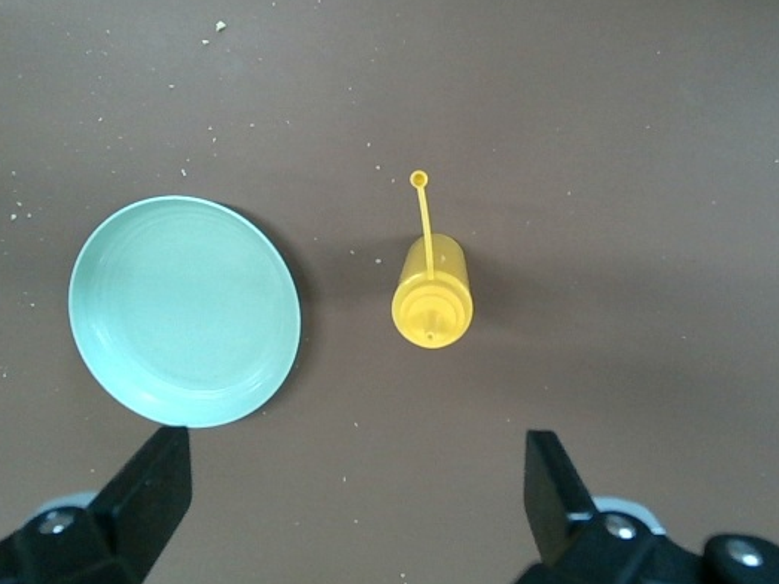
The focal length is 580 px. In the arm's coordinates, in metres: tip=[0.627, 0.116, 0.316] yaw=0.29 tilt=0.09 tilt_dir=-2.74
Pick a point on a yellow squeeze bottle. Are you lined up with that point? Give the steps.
Yellow squeeze bottle: pixel (432, 306)
Spot straight below the gripper: (405, 299)
Gap right in the image: about 0.016 m
Gap up in the image: about -0.004 m
Image right, in the arm's axes = (cos(yaw), sin(yaw)) = (cos(0.29), sin(0.29)) = (0.958, 0.286)
Image up, in the arm's axes = (-sin(yaw), cos(yaw)) = (-0.286, 0.958)
Move = gap right * image right + gap up * image up = 0.016 * (0.958, 0.286) + (-0.004) * (-0.286, 0.958) = (0.016, 0.001) m
Goal = tip + move = (0.627, 0.116) + (0.016, 0.001) = (0.643, 0.117) m
Distance to move = sqrt(0.016^2 + 0.001^2) = 0.016 m
Lined up (within 0.02 m)? 0.016 < 0.02, so yes
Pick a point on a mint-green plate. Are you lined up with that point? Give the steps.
Mint-green plate: pixel (183, 298)
Spot straight below the gripper: (405, 299)
Gap right in the image: about -0.201 m
Gap up in the image: about -0.036 m
Image right, in the arm's axes = (cos(yaw), sin(yaw)) = (cos(0.29), sin(0.29)) = (0.958, 0.286)
Image up, in the arm's axes = (-sin(yaw), cos(yaw)) = (-0.286, 0.958)
Move = gap right * image right + gap up * image up = -0.201 * (0.958, 0.286) + (-0.036) * (-0.286, 0.958) = (-0.182, -0.092) m
Goal = tip + move = (0.627, 0.116) + (-0.182, -0.092) = (0.445, 0.024) m
Distance to move = sqrt((-0.182)^2 + (-0.092)^2) = 0.204 m
Lined up (within 0.02 m)? 0.204 >= 0.02, so no
